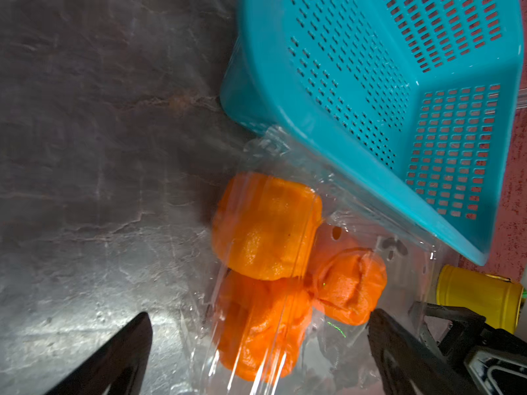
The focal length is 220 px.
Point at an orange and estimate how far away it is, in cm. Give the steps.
Pixel: (262, 310)
Edge pixels: (255, 377), (266, 281)
Apparent size = sqrt((266 - 255)^2 + (377 - 281)^2) = 97 px
Real size ≈ 5.6 cm
Distance from the camera = focal length * real size / apparent size = 220 * 5.6 / 97 = 12.7 cm
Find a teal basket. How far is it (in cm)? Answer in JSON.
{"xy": [389, 81], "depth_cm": 28.8}
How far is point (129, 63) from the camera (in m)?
0.130
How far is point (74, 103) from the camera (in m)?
0.117
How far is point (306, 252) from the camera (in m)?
0.136
